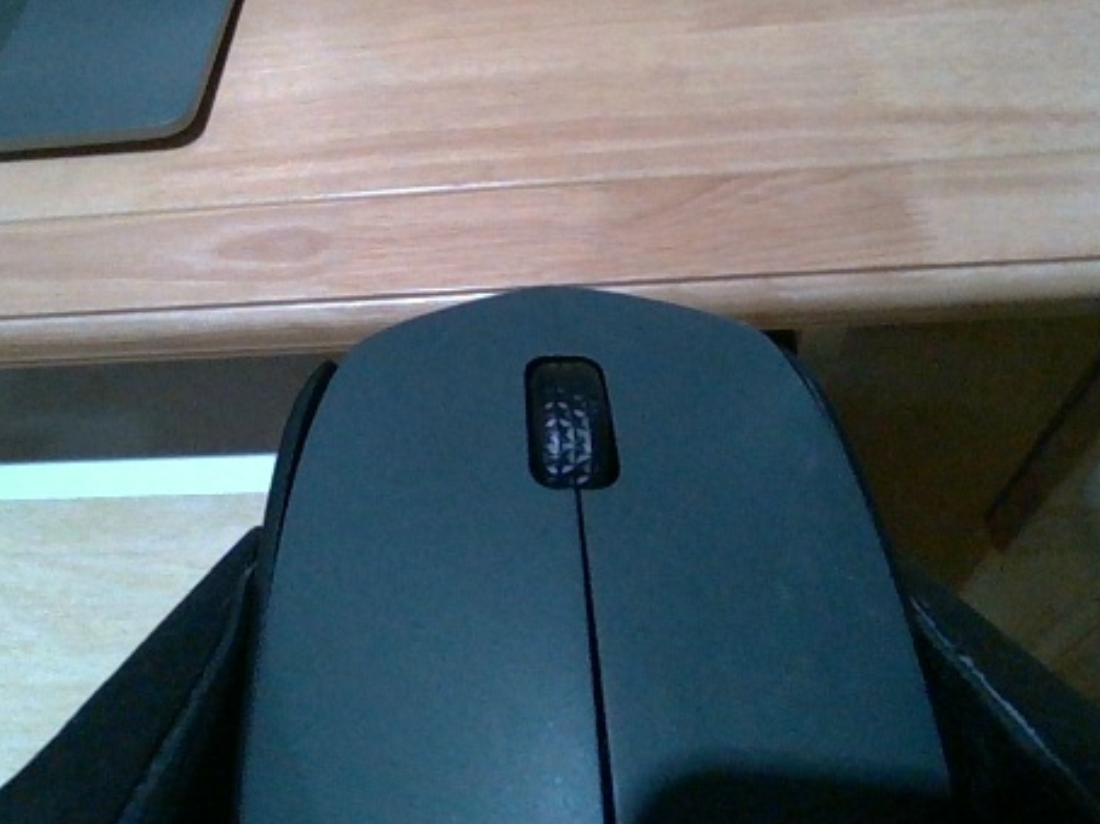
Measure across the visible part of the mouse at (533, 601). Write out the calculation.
True size ≈ 5.5 cm
Edges: (258, 601), (900, 601)
Size in the image = 900 - 258 = 642 px
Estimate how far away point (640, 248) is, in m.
0.273
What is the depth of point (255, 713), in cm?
7.5
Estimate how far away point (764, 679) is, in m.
0.074
